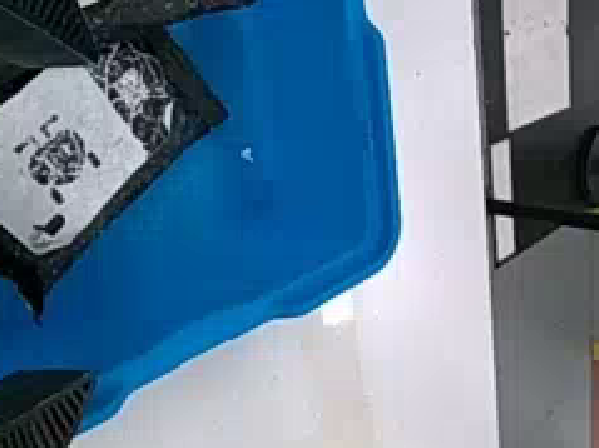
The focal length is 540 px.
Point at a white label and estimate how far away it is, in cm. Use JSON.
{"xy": [56, 151], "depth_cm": 21.0}
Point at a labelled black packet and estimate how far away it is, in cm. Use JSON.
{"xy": [11, 176], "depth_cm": 20.0}
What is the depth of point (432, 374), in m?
0.445
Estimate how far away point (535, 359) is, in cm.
215.1
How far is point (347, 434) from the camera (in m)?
0.394
